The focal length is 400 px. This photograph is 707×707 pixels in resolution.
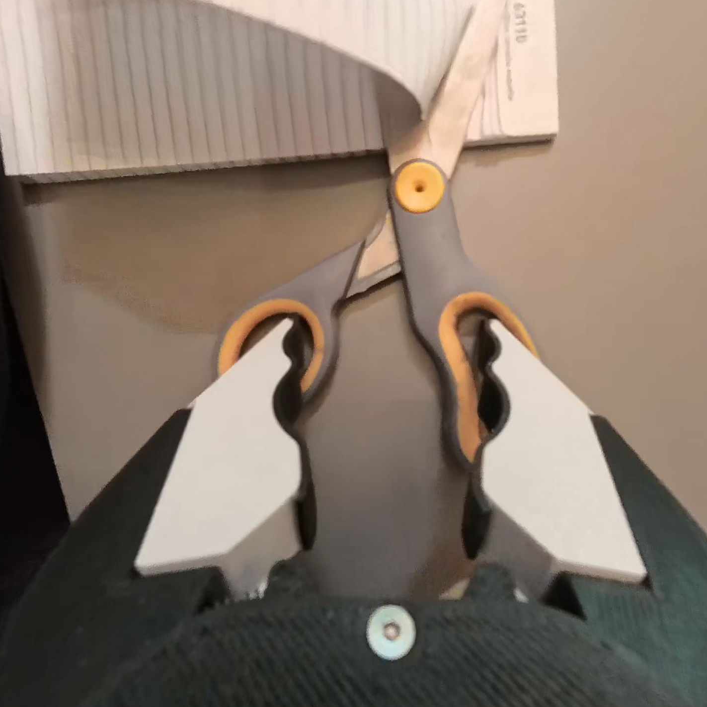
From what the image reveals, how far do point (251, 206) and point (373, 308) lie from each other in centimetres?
6.0

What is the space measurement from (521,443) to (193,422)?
70mm

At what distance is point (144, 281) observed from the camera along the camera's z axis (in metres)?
0.165

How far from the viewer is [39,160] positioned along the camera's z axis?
0.537 feet

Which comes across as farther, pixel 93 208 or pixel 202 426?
pixel 93 208

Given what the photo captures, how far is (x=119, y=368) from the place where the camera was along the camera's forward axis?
168 mm

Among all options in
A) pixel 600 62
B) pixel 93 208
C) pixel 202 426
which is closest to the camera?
pixel 202 426

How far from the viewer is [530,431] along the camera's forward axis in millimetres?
81

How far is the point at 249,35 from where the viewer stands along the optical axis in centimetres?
15.2

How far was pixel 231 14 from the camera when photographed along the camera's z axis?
15.2 centimetres

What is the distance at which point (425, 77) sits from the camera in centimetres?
12.5

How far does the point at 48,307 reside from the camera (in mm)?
170

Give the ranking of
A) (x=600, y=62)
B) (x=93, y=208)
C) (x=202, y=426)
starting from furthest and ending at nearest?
(x=93, y=208) → (x=600, y=62) → (x=202, y=426)

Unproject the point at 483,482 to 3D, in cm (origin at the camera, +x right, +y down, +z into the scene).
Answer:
(2.5, 2.4, 7.1)

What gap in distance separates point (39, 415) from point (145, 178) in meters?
0.104

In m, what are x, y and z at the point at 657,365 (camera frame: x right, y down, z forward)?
(0.117, 0.005, 0.141)

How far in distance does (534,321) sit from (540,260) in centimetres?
2.3

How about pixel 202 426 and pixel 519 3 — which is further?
pixel 519 3

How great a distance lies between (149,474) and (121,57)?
0.534 ft

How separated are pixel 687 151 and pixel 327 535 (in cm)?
20.0

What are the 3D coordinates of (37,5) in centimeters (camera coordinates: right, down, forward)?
(-11.5, -12.8, 16.2)

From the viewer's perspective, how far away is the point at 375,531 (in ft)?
0.518
